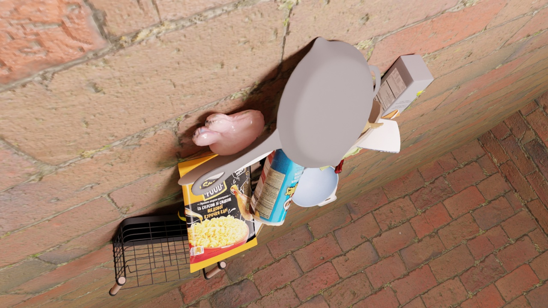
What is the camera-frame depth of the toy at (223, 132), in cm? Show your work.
Opposite edges: (192, 137), (263, 130)
Physical span parallel to the image plane ≈ 11.0 cm
Span in pixels = sqrt((263 - 192)^2 + (137 - 130)^2) = 71 px
Focal length ≈ 390 px
Depth = focal length * physical span / span in pixels = 390 * 11.0 / 71 = 60.4 cm
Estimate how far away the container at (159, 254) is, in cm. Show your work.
Opposite edges: (114, 270), (199, 270)
Physical span parallel to the image plane ≈ 19.7 cm
Span in pixels = 199 - 114 = 85 px
Depth = focal length * physical span / span in pixels = 390 * 19.7 / 85 = 90.4 cm
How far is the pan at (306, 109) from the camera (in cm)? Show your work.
Opposite edges: (333, 41), (202, 194)
Physical span parallel to the image plane ≈ 28.7 cm
Span in pixels = sqrt((333 - 202)^2 + (194 - 41)^2) = 201 px
Depth = focal length * physical span / span in pixels = 390 * 28.7 / 201 = 55.7 cm
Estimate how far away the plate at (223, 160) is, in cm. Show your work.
Opposite edges: (179, 184), (279, 139)
Physical span parallel to the image plane ≈ 17.9 cm
Span in pixels = sqrt((279 - 179)^2 + (184 - 139)^2) = 110 px
Depth = focal length * physical span / span in pixels = 390 * 17.9 / 110 = 63.5 cm
